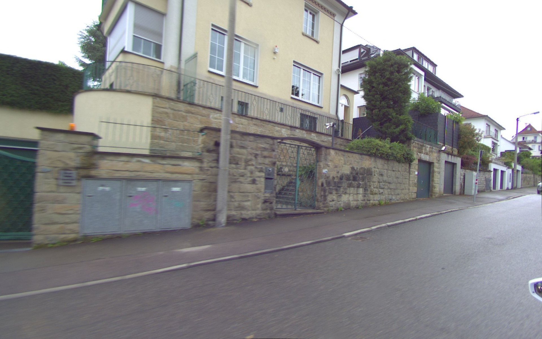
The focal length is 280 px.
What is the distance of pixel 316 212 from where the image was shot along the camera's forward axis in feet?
32.5

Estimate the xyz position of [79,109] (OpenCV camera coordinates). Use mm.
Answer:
(-6602, -2030, 9480)

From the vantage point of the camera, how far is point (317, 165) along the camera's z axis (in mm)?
10435

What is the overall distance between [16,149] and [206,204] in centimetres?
747

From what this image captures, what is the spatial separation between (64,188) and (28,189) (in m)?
1.29

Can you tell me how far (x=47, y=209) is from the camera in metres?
5.86

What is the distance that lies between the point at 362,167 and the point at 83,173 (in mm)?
10036

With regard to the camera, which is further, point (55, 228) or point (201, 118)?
point (201, 118)

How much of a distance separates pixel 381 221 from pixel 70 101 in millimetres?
11655

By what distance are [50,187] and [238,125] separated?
7157 mm

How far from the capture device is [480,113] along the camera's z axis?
46447mm

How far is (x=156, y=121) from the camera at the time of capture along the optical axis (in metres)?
9.57

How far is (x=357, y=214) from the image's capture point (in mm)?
9732

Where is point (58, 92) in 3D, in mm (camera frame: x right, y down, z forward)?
(-7764, -2758, 10070)

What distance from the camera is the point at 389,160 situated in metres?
13.8

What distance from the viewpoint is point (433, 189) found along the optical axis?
57.3ft

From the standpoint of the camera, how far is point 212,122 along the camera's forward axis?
1101 centimetres

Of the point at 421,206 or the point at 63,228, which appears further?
the point at 421,206

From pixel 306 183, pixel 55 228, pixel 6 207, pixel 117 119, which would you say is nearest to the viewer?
pixel 55 228

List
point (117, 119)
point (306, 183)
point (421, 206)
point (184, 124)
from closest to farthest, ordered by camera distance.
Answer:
point (117, 119) < point (184, 124) < point (306, 183) < point (421, 206)

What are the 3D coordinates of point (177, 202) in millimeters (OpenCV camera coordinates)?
(-2476, 783, 7208)

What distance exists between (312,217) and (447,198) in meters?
11.0

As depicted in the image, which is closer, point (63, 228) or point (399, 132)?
point (63, 228)
